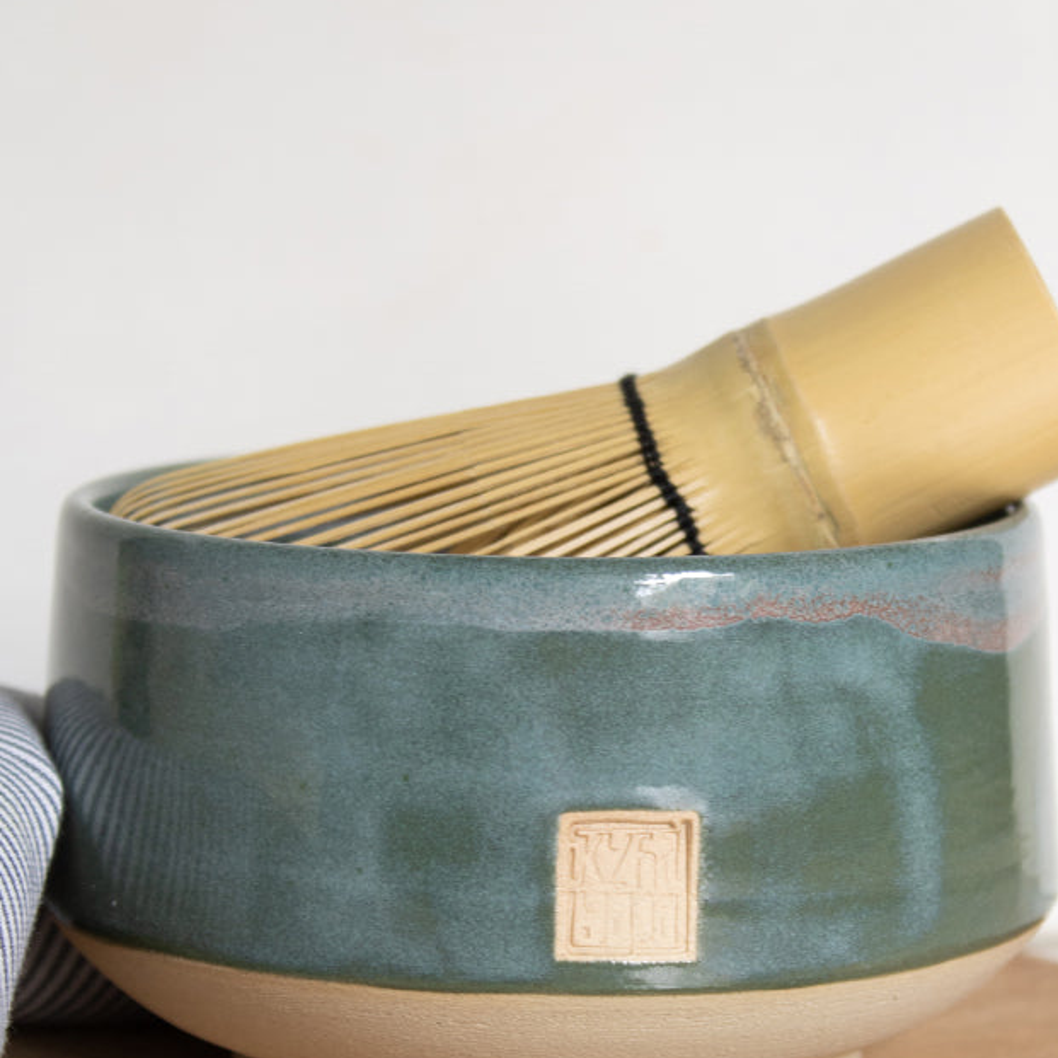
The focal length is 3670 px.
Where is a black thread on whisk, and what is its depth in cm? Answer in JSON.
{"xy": [658, 467], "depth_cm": 44.4}
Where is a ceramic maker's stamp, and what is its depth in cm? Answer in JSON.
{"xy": [627, 886], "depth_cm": 42.5}
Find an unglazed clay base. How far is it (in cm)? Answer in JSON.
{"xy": [534, 1052], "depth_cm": 43.3}
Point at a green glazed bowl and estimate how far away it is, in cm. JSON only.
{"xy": [546, 816], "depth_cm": 42.4}
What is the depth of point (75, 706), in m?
0.453
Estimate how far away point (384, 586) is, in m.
0.422
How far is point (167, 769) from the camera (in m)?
0.436
